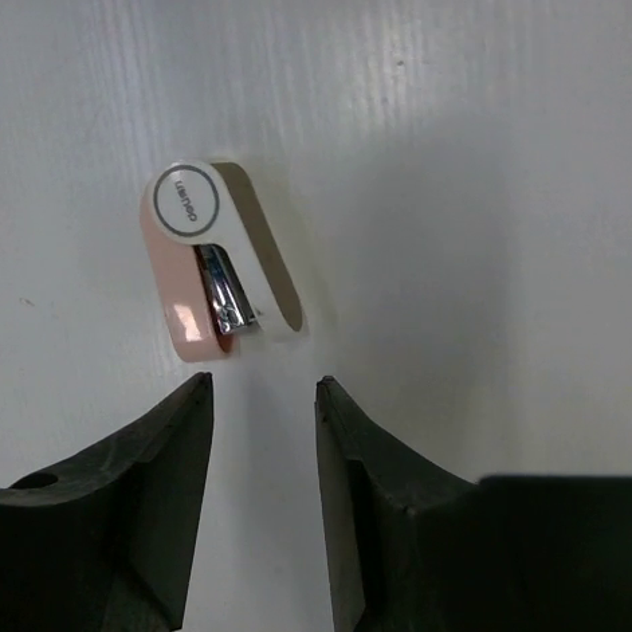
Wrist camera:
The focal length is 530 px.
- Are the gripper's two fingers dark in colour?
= Yes, both of the gripper's fingers are dark.
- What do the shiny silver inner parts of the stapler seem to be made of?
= Shiny metal
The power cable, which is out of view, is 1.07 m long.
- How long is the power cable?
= The power cable is 1.07 m long.
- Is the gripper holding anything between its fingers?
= No, there is nothing held between the gripper's fingers.
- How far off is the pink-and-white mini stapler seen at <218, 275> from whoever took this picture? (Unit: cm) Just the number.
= 16.6
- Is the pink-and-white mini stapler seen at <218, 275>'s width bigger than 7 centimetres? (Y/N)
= N
